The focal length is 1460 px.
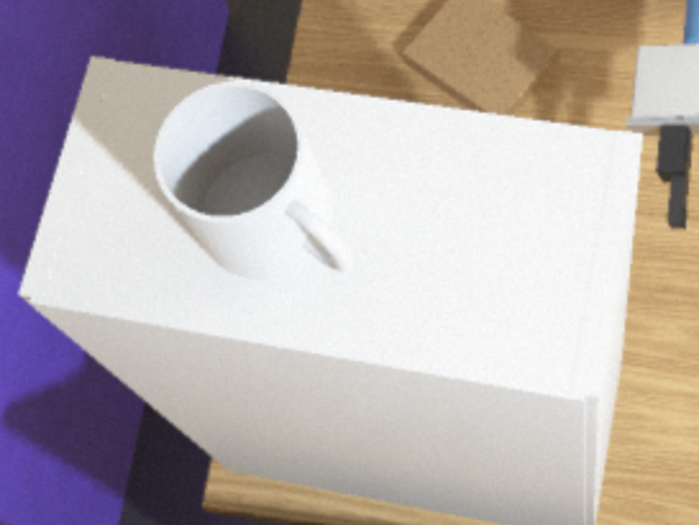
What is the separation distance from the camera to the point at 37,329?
1708mm

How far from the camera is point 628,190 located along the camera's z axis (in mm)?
834

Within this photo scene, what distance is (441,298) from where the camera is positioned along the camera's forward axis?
831 millimetres

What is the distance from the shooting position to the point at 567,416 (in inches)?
33.24

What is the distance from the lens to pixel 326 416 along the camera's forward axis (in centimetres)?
100.4

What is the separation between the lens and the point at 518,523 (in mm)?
1285

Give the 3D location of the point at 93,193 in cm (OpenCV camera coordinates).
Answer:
(-15.4, -4.2, 88.5)

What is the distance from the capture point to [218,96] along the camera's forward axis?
2.605 feet

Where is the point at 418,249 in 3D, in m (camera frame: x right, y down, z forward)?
(0.040, -0.007, 0.843)

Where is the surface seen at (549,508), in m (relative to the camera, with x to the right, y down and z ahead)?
(0.160, 0.196, 1.170)

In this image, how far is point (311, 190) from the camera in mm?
795

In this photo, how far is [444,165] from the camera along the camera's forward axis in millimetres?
857
